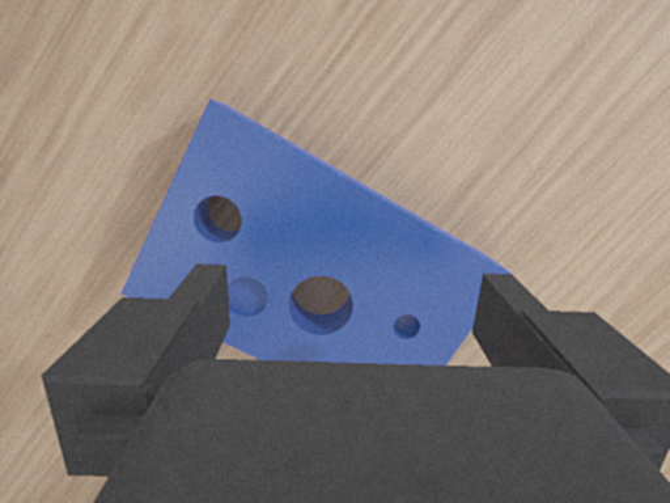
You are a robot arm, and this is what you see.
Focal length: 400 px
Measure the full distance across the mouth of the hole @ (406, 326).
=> 0.013 metres
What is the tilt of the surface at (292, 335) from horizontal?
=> 0 deg
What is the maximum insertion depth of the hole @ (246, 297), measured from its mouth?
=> 0.003 metres
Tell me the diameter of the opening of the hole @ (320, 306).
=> 0.029 metres
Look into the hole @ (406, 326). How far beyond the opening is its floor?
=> 0.007 metres
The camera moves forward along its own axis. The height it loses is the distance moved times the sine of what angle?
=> 74 deg
